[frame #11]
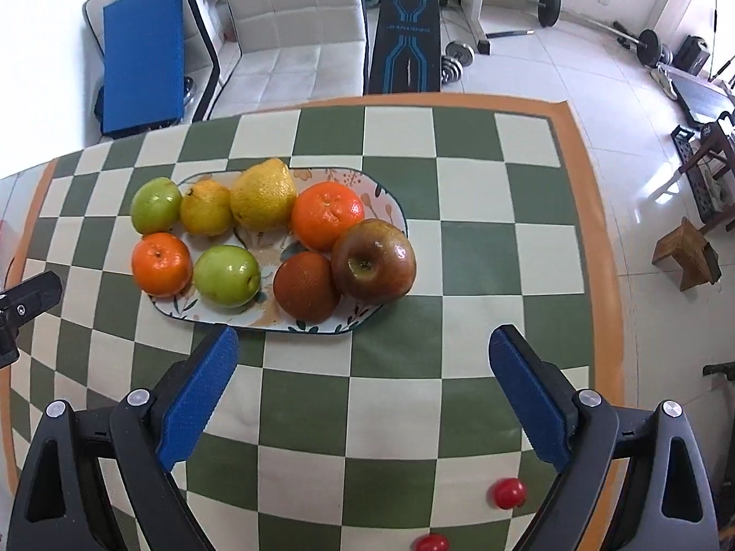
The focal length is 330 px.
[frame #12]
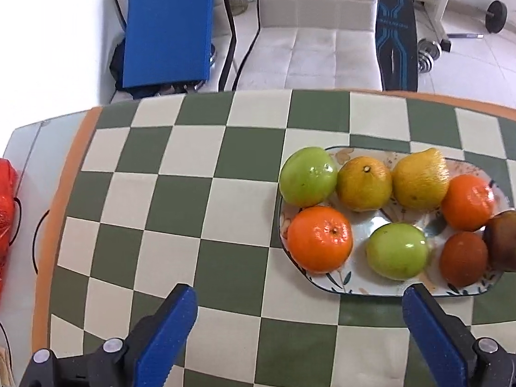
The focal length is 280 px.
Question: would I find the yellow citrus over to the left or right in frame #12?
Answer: right

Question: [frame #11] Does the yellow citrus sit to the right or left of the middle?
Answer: left

